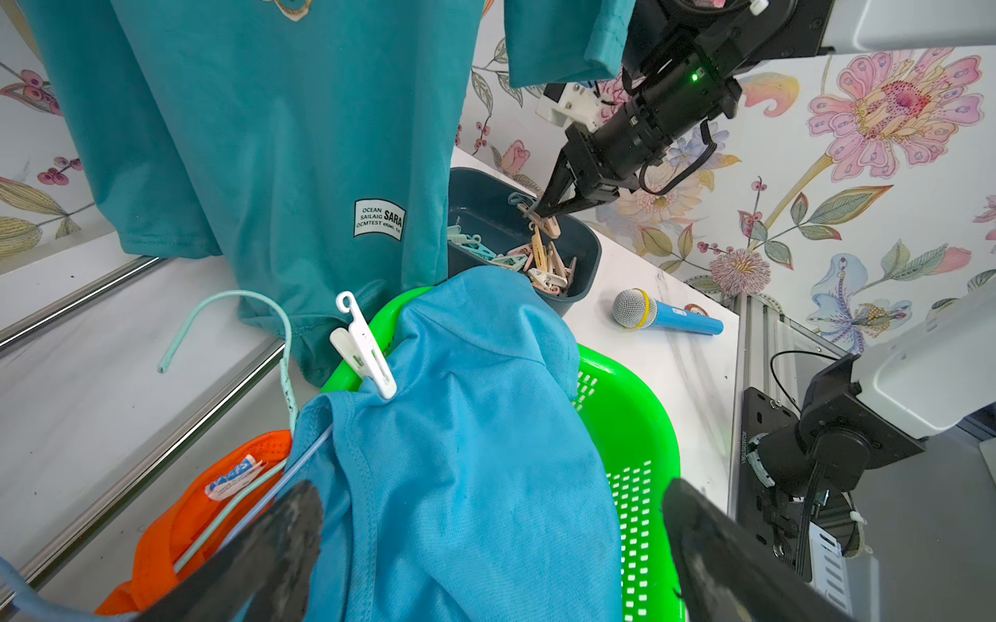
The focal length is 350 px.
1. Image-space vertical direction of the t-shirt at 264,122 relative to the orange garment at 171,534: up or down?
up
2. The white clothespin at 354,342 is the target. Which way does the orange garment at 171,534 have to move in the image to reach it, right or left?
right
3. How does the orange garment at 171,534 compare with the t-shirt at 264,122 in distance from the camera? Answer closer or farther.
closer
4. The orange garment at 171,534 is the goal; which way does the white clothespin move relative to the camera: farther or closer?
closer
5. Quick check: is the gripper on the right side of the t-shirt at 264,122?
yes
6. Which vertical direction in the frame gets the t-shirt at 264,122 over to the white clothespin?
down
